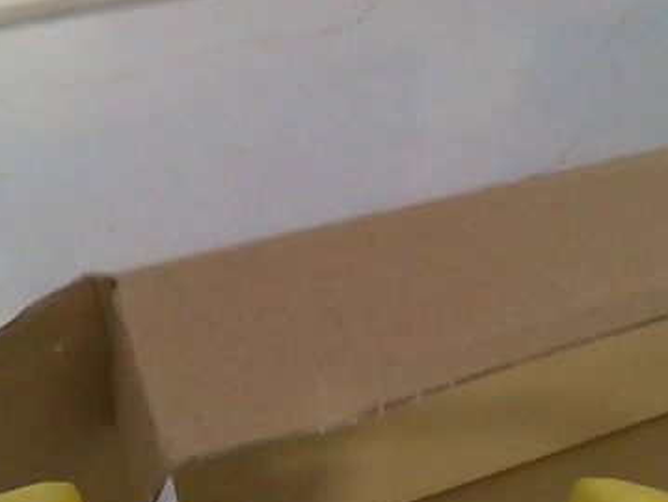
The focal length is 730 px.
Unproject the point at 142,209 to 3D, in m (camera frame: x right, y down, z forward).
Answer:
(-0.098, -0.021, 0.372)

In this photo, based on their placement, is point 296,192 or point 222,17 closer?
point 296,192

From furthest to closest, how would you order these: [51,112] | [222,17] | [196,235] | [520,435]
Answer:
[222,17], [51,112], [196,235], [520,435]

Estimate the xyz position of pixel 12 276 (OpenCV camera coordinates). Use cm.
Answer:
(-15.1, 1.2, 33.9)

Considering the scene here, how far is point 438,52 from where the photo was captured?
47.7cm

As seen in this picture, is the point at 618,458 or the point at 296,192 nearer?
the point at 618,458

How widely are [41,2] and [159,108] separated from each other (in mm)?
144

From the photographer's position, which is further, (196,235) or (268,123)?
(268,123)

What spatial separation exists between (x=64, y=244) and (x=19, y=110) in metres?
0.108

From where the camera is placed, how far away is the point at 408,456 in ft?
0.858

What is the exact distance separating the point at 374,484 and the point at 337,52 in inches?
11.54

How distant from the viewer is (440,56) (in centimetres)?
47.5

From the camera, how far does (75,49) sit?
1.476ft

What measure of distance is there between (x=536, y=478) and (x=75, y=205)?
0.830 ft

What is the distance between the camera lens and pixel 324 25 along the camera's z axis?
1.597ft

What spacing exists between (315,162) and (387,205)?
0.052 metres

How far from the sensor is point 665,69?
48.5 centimetres

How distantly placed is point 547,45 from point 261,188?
9.25 inches

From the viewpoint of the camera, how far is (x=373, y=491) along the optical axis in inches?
10.59

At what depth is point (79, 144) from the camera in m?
0.398

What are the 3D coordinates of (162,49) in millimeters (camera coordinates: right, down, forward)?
(-108, -127, 457)

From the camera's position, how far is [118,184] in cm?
38.1

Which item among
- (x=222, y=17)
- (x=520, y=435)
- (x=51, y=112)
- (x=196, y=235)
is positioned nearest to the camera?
(x=520, y=435)
